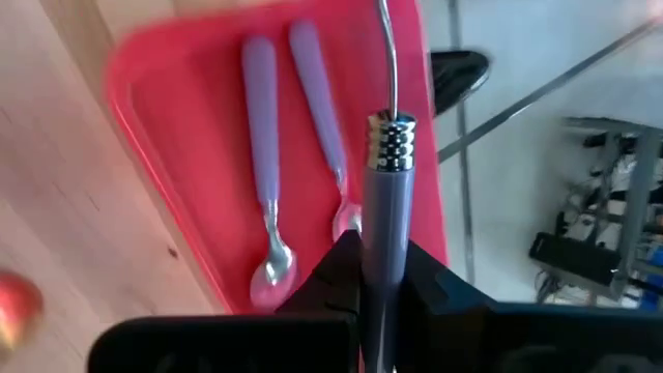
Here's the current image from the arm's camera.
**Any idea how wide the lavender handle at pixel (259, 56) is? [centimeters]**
~1.5 cm

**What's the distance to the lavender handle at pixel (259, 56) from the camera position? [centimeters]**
~17.2 cm

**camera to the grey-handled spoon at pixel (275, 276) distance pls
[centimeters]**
~20.4 cm

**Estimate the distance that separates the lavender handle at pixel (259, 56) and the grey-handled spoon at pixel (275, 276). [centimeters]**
~12.5 cm

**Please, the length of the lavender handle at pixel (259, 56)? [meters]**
~0.089 m

